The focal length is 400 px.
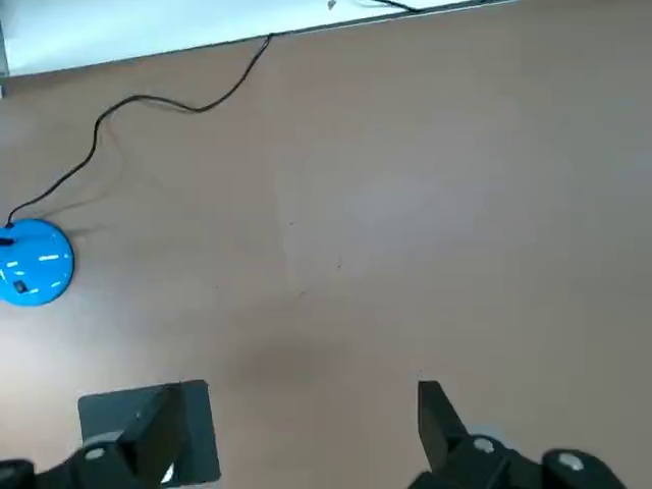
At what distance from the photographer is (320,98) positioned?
0.621 metres

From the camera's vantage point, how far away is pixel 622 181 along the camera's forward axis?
0.618 m

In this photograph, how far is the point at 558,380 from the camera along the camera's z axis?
2.038 feet

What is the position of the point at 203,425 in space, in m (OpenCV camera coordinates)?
(-0.198, 0.285, 0.624)

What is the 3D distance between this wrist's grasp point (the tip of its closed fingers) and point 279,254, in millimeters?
474

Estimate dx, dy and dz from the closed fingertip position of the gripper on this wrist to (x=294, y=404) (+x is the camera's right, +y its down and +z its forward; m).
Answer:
(-0.043, 0.197, 0.469)

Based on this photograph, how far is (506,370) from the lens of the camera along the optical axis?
2.039ft

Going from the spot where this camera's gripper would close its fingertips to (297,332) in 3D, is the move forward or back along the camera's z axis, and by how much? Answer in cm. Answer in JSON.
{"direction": "forward", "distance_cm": 46.8}

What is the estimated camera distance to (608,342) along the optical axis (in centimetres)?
62.0

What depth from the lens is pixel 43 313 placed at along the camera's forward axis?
2.052ft

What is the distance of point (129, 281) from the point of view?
0.624 m

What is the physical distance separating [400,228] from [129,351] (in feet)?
1.552

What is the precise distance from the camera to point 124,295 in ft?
2.049

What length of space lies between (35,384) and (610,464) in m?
0.924

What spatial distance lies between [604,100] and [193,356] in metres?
0.766

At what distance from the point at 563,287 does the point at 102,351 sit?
2.429 feet

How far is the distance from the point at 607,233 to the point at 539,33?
33.5cm

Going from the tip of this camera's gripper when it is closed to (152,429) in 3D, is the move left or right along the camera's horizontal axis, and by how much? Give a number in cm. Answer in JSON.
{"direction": "left", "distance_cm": 4.2}

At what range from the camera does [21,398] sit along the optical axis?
626mm

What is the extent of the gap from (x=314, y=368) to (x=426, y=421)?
520mm

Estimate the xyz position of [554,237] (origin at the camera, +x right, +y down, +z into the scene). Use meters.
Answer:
(0.359, -0.013, 0.619)

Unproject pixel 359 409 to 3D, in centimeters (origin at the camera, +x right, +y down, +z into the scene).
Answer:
(5.0, 25.8, 62.4)
